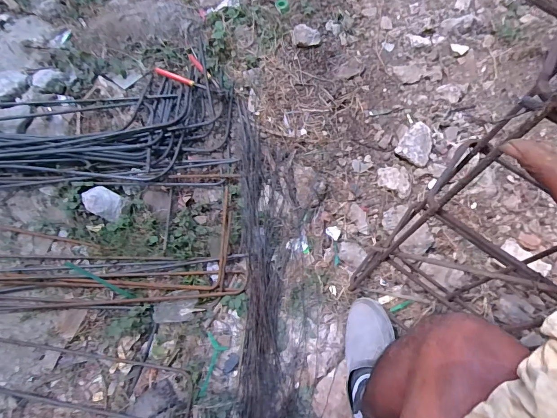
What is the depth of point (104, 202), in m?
0.830
